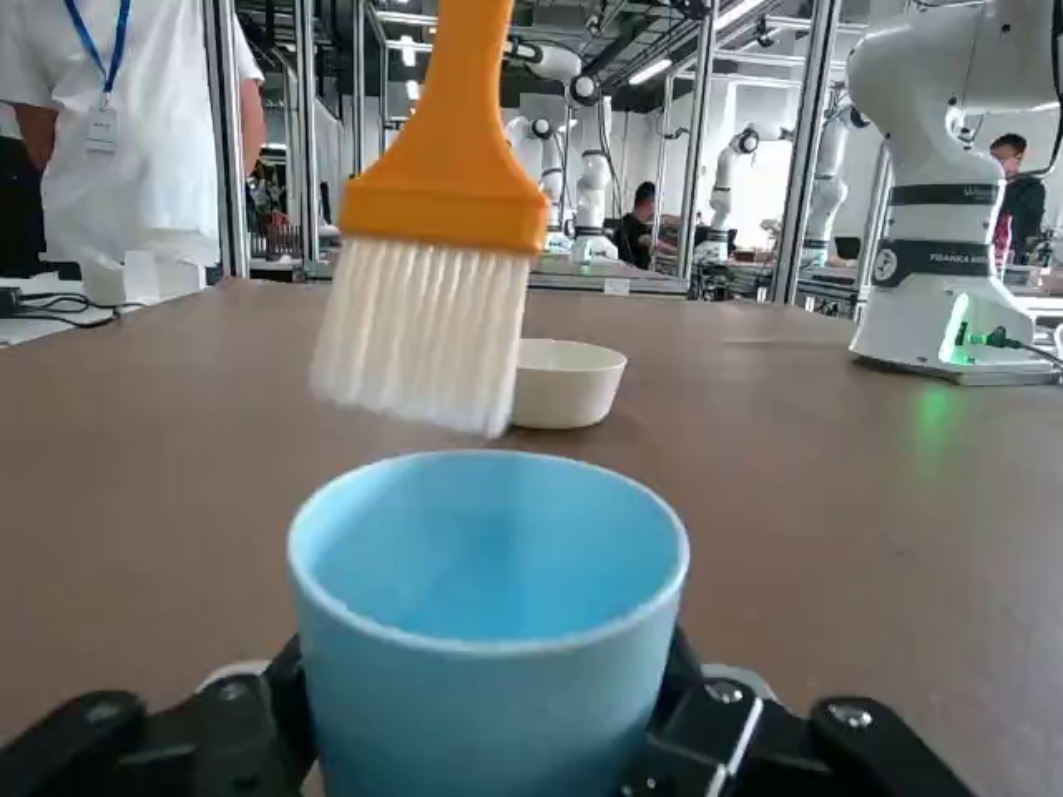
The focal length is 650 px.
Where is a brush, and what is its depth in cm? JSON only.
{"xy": [435, 249], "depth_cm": 15.5}
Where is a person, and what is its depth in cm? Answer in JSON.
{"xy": [135, 117], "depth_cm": 112.4}
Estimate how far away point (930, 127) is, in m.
0.690
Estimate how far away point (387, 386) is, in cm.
15.4
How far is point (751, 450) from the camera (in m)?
0.438
